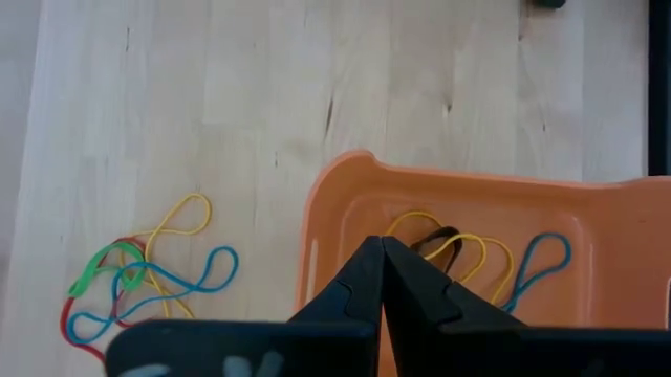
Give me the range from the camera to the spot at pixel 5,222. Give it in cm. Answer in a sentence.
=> The z-distance from the camera to the spot at pixel 5,222 is 26.1 cm.
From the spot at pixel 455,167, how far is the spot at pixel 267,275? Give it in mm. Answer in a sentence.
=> Measured in 3D, the distance from the spot at pixel 455,167 to the spot at pixel 267,275 is 160 mm.
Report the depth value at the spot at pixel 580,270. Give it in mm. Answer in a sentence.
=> Along the camera's viewing axis, the spot at pixel 580,270 is 235 mm out.
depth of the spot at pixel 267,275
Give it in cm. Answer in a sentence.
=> Along the camera's viewing axis, the spot at pixel 267,275 is 24.9 cm out.
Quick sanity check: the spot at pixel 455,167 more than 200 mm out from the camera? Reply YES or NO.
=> YES
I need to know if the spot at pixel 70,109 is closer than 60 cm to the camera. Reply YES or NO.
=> YES
